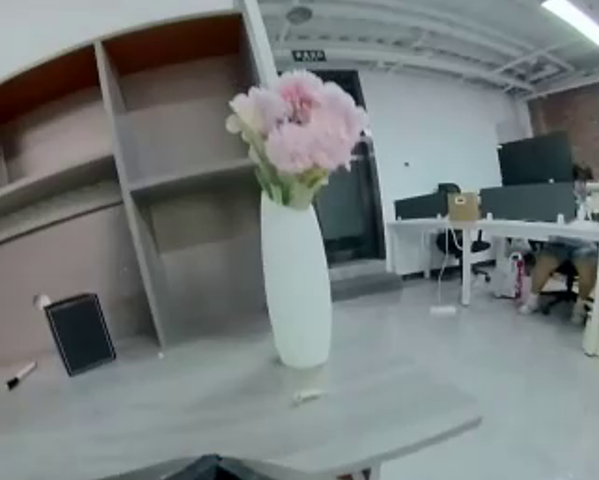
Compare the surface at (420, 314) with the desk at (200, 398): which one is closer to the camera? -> the desk at (200, 398)
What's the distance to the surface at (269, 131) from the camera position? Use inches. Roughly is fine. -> 10 inches
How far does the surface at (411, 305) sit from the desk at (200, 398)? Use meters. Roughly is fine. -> 2.80 meters
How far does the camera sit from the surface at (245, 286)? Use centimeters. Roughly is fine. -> 58 centimeters
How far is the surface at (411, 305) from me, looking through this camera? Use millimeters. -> 2739 millimeters
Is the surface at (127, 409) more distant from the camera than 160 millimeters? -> yep
